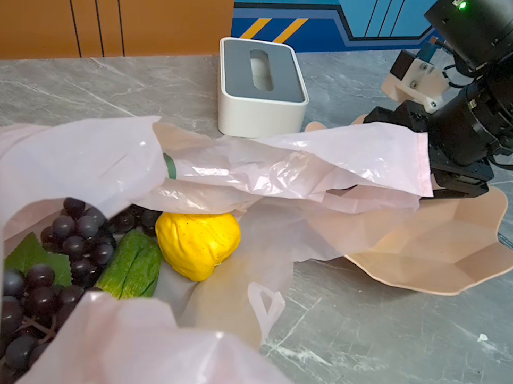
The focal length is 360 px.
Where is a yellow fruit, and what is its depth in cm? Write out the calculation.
Location: (197, 240)
Opposite edges: (160, 246), (236, 247)
Size in pixels = √((236 − 160)² + (247 − 246)²) = 76 px
Actual size ≈ 6.7 cm
Depth = focal length × actual size / size in pixels = 360 × 6.7 / 76 = 31.7 cm
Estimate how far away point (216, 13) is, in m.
0.656
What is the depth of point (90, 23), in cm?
59.4
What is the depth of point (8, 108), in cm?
48.3
